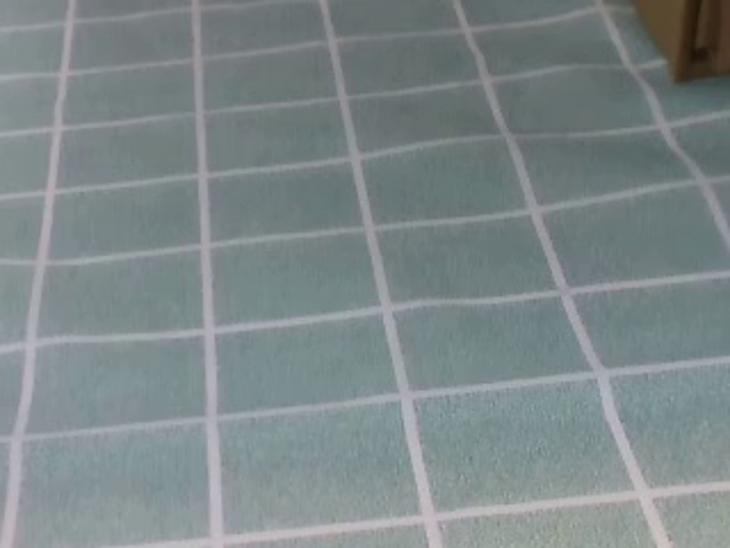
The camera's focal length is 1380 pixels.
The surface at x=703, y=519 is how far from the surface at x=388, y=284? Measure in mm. 118mm
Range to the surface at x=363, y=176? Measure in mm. 440mm
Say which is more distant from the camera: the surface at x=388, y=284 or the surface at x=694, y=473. the surface at x=388, y=284
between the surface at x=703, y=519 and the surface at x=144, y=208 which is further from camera the surface at x=144, y=208
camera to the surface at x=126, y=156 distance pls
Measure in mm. 458mm
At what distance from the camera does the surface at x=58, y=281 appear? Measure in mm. 399mm
